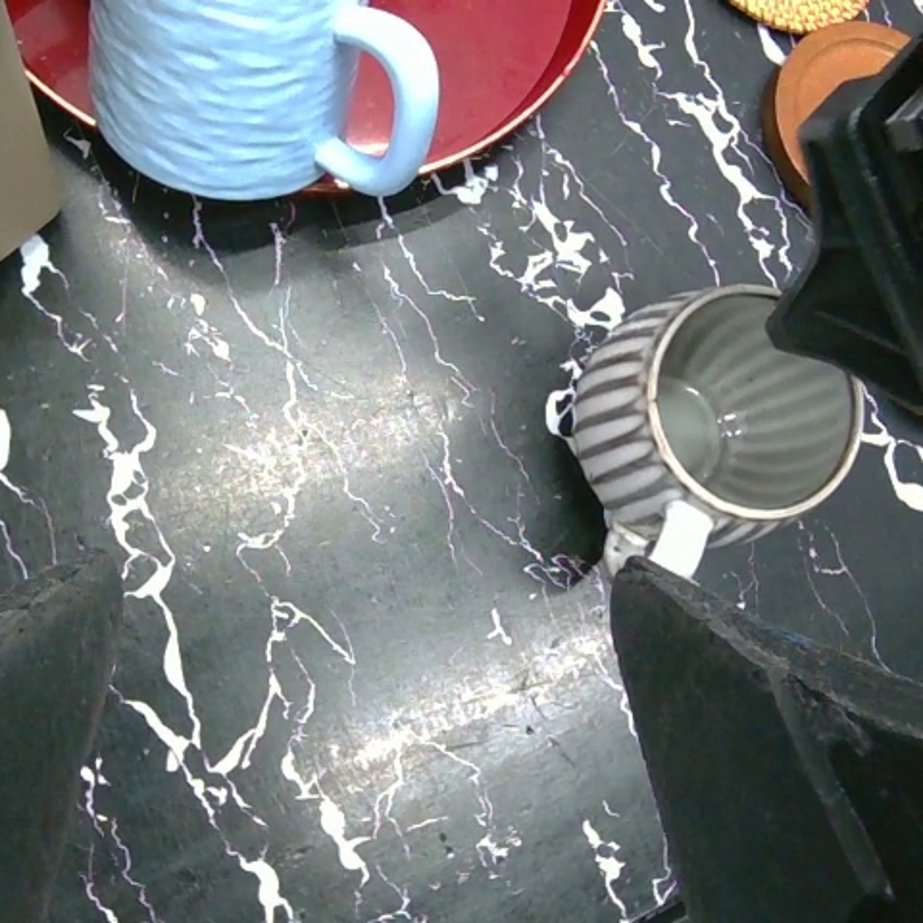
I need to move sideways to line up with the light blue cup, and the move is five centimetres to the left.
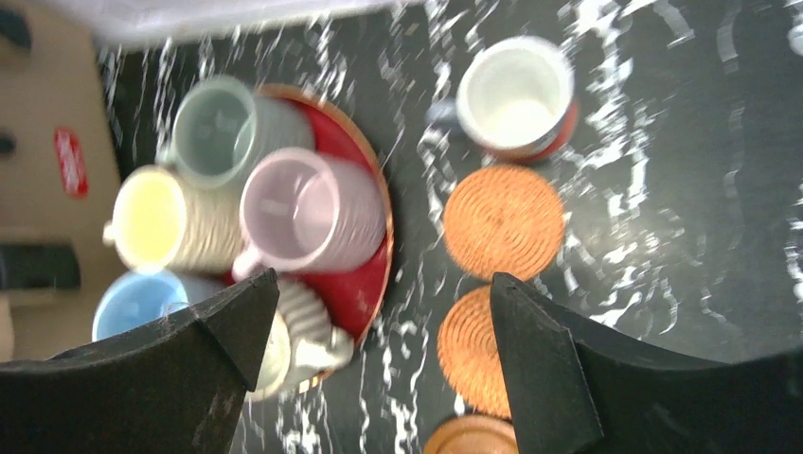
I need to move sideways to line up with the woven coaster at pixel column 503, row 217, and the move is nine centimetres to the right.
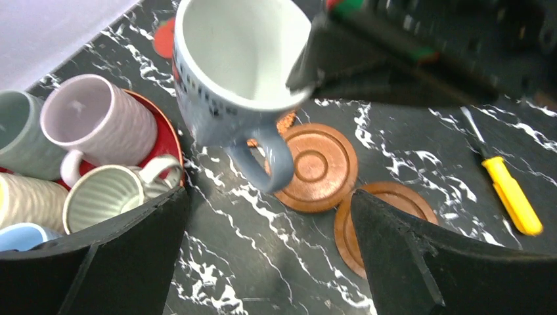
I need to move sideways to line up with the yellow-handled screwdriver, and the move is twenty-five centimetres to the right.
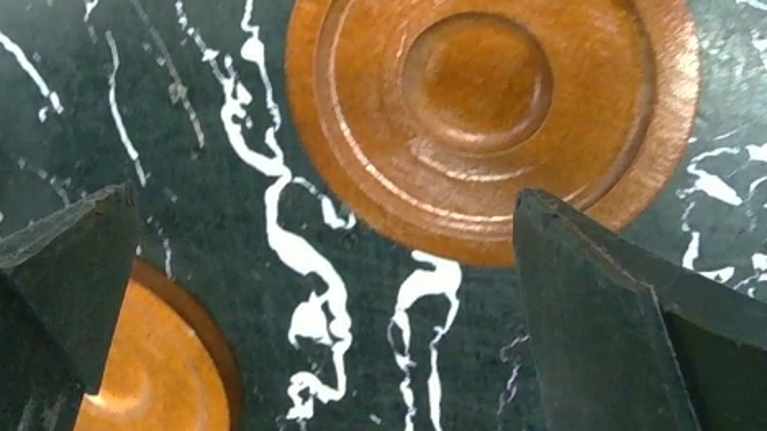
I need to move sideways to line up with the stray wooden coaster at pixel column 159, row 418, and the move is seven centimetres to the left.
